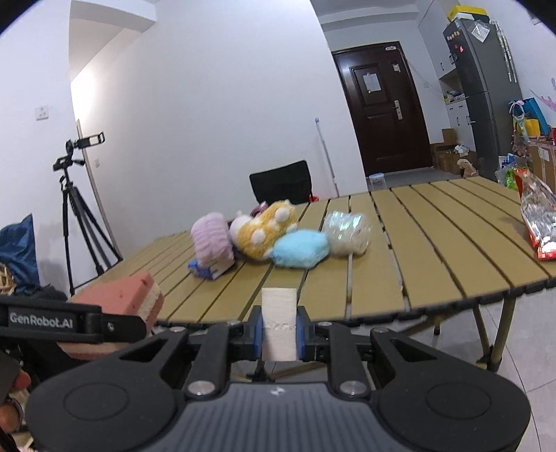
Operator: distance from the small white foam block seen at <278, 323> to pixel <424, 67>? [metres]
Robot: 4.558 metres
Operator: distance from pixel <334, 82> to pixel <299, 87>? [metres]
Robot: 0.258 metres
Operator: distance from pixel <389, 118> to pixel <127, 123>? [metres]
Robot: 3.572 metres
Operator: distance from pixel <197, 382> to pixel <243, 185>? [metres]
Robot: 2.040 metres
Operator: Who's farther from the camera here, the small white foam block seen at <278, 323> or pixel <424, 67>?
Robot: pixel <424, 67>
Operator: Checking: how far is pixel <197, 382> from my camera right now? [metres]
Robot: 0.057 metres
